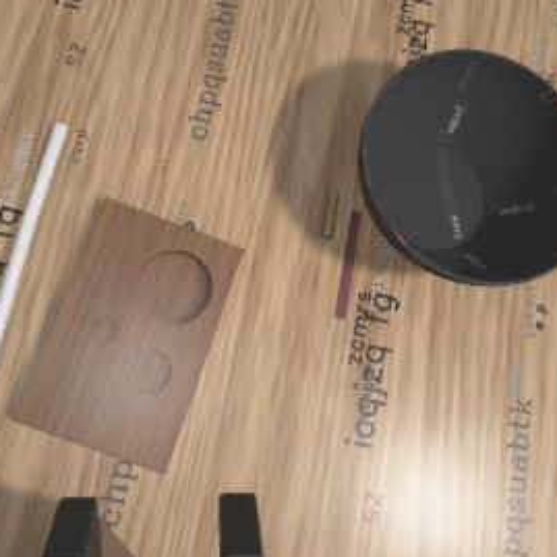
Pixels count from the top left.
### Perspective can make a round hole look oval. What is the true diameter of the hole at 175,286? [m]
0.035

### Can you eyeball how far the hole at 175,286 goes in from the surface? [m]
0.006

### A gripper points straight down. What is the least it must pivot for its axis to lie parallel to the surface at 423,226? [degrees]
90

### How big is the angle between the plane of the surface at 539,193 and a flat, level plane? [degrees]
59

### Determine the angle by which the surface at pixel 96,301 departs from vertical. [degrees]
90

